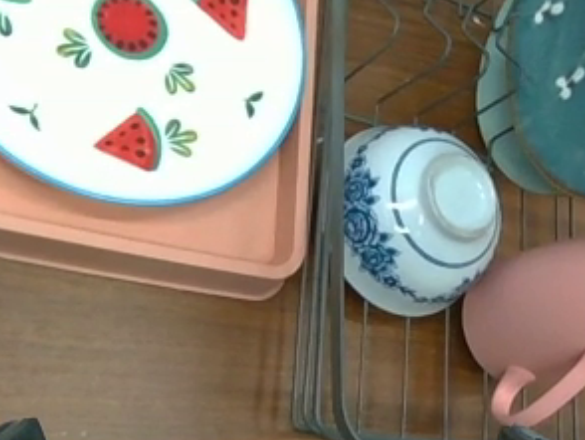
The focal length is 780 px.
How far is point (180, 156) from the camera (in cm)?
41.4
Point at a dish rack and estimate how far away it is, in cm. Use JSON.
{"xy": [387, 385], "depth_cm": 48.2}
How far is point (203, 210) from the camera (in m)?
0.426
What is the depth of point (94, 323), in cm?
41.0
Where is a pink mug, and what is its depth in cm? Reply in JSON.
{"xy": [556, 315], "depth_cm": 43.7}
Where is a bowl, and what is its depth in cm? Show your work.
Location: (422, 206)
Edge pixels: (422, 128), (422, 315)
Apparent size = 315 - 128 = 187 px
Physical size: about 10.8 cm
Distance from the camera = focal length * physical size / apparent size = 780 * 10.8 / 187 = 45.0 cm
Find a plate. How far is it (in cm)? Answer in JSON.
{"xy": [108, 18], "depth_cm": 41.1}
